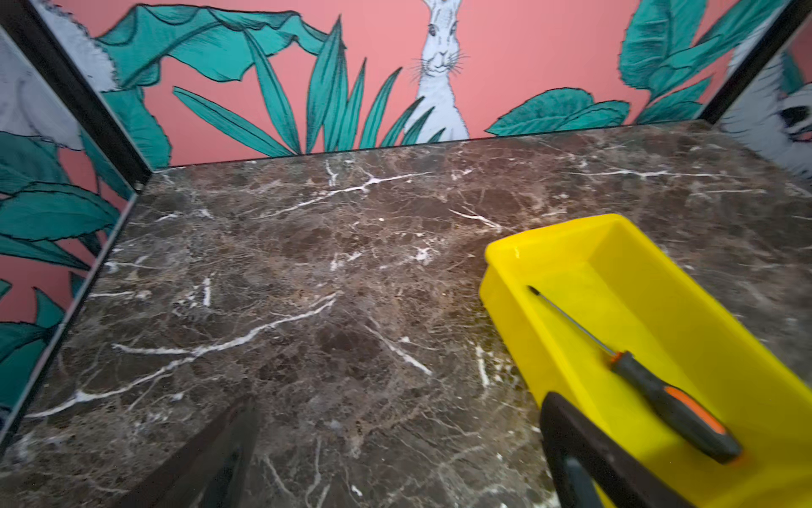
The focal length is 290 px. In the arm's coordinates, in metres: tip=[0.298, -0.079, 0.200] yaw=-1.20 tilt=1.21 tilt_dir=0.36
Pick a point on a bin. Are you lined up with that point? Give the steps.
Bin: at (518, 316)
Going straight down, the gripper lands at: (390, 478)
Error right in the picture ≈ 0.115 m
Error up in the picture ≈ 0.102 m
Picture right, in the arm's axes = (cos(yaw), sin(yaw)) = (cos(-1.20), sin(-1.20)) = (0.362, -0.932)
Picture up, in the arm's axes = (-sin(yaw), cos(yaw)) = (0.932, 0.362)
Move = error right × picture right + error up × picture up = 0.115 × (0.362, -0.932) + 0.102 × (0.932, 0.362) = (0.137, -0.070) m
New position = tip + move = (0.298, -0.079) + (0.137, -0.070) = (0.435, -0.149) m
Distance to move = √(0.137² + (-0.070)²) = 0.154 m
Lined up (within 0.02 m)? 0.154 ≥ 0.02, so no
